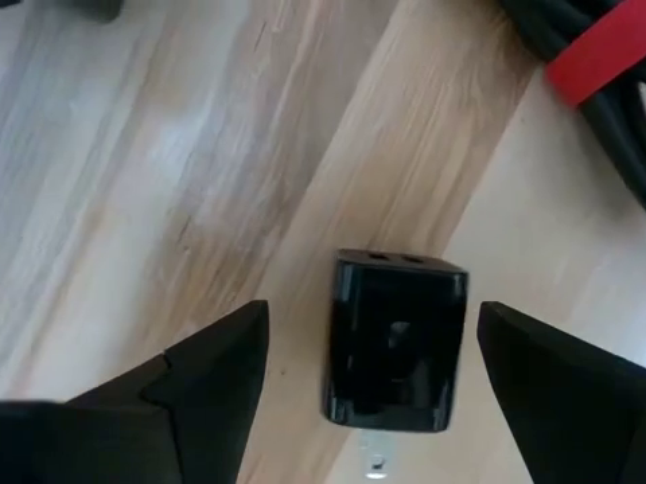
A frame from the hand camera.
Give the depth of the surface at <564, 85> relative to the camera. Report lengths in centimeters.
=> 11.1
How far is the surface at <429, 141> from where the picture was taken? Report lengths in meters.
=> 0.125
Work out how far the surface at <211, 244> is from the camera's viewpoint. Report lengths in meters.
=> 0.126
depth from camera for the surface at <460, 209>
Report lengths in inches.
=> 5.0
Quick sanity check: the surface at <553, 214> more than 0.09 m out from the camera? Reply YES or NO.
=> YES
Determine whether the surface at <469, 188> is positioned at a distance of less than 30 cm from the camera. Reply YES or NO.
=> YES
